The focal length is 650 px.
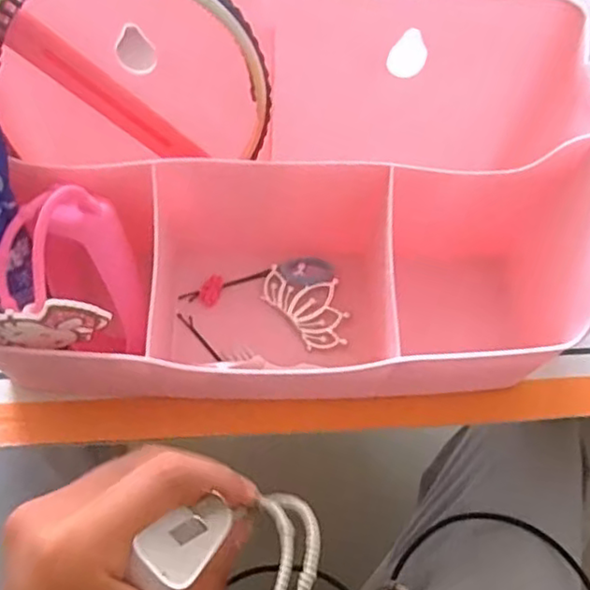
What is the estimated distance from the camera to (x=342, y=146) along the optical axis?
1.123 ft

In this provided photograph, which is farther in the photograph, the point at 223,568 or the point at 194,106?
the point at 194,106

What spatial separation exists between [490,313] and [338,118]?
4.94 inches

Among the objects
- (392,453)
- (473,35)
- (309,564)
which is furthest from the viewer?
(392,453)

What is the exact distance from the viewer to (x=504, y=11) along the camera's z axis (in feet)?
0.93

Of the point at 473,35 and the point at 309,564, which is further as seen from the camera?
the point at 473,35

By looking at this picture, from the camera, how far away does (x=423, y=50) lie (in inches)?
11.93

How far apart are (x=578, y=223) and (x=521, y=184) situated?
0.04 m

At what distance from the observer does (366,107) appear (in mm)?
328

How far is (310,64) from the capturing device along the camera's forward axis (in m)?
0.31

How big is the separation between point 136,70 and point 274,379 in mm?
160

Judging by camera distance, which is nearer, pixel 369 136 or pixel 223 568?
pixel 223 568

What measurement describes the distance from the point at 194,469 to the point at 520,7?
0.23 meters

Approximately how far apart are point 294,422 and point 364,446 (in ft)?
1.69

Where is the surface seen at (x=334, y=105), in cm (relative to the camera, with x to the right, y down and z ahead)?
(1.9, -9.3, 32.6)

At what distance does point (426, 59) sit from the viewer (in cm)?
30.6

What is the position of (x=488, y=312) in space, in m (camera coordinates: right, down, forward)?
(0.100, 0.009, 0.334)

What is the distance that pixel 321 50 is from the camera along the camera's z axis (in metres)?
0.30

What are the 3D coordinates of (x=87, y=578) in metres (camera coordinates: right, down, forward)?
(-0.064, 0.087, 0.192)

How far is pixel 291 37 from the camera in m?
0.29

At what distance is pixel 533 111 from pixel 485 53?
0.04 metres

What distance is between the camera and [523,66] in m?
0.30

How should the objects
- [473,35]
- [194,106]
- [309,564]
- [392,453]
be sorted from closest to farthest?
[309,564] < [473,35] < [194,106] < [392,453]
